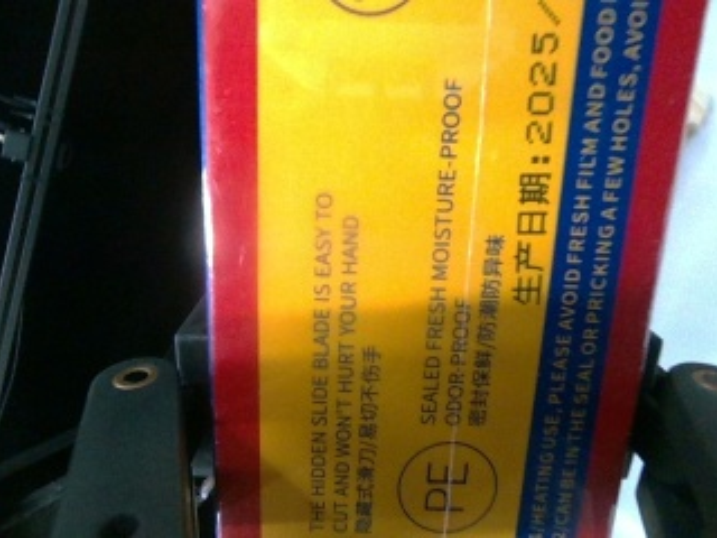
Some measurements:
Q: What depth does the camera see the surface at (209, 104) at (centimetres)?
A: 6.0 centimetres, roughly.
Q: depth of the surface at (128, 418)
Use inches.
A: Around 2.5 inches.
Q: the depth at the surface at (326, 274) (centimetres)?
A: 6.6 centimetres or so.
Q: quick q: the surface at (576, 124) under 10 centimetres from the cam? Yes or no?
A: yes
